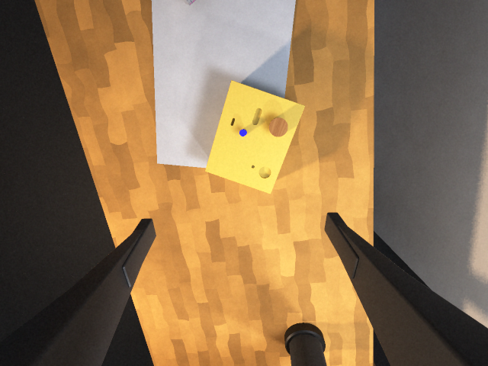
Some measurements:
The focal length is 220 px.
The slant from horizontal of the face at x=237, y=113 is 0°.
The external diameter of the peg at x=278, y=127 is 1 in.
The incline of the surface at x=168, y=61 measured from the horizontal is 0°.
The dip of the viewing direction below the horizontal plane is 74°.
